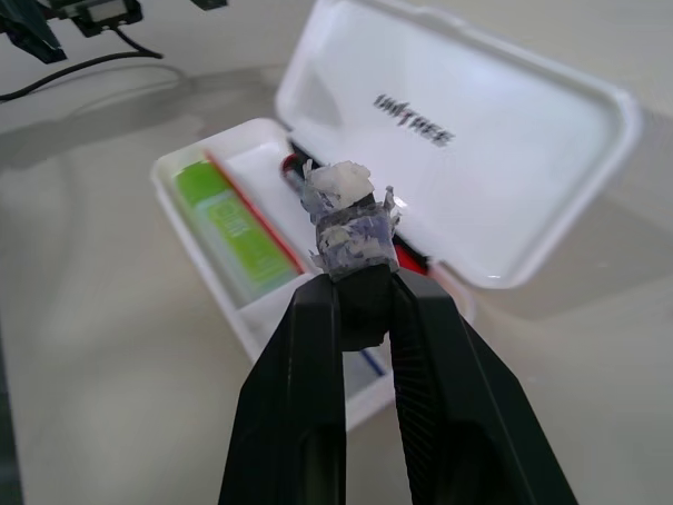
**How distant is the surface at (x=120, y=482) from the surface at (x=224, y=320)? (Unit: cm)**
8.0 cm

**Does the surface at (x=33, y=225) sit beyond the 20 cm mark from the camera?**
yes

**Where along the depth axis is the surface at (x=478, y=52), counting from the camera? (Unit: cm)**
21.1 cm

